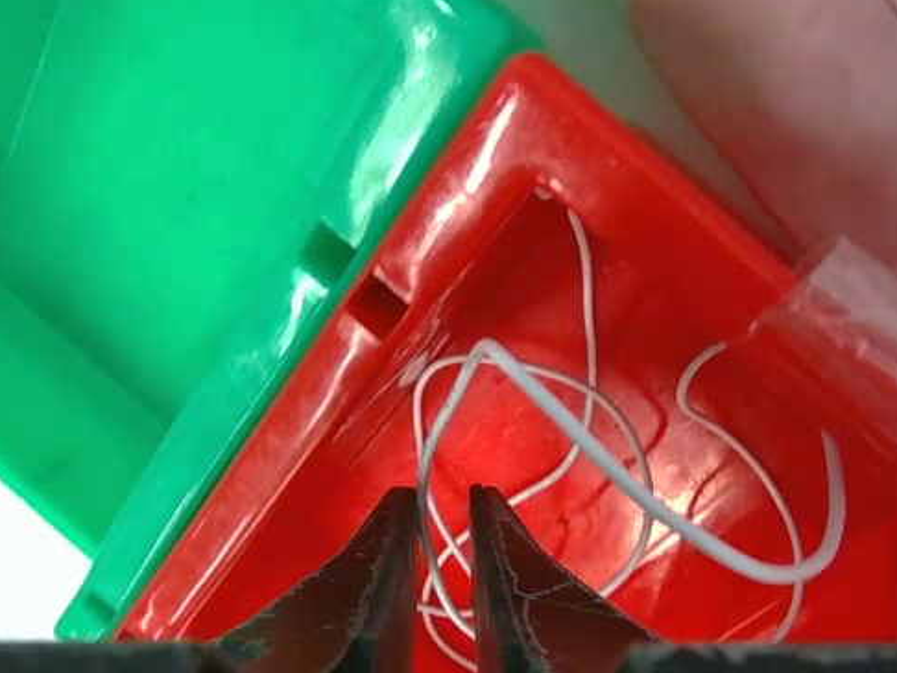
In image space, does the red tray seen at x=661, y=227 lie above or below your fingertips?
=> above
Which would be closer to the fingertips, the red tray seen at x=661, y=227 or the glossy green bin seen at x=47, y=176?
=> the red tray
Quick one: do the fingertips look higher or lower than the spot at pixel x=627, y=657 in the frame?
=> higher
